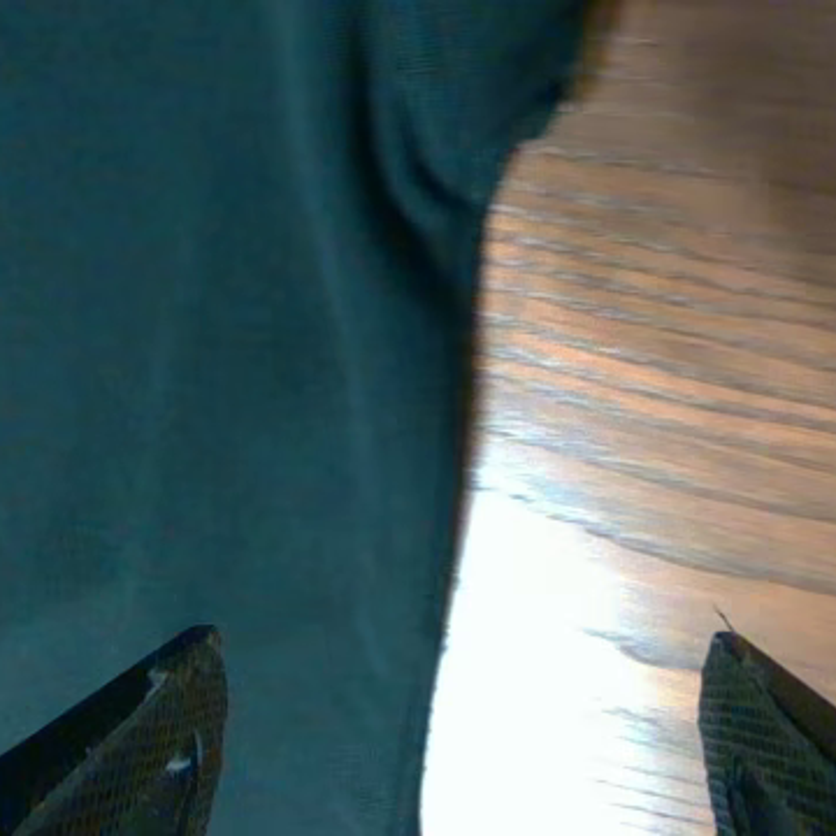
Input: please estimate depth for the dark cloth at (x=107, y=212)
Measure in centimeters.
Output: 18 centimetres.
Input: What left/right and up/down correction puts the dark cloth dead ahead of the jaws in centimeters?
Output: Move 9 centimetres left and 4 centimetres up to align with the dark cloth.
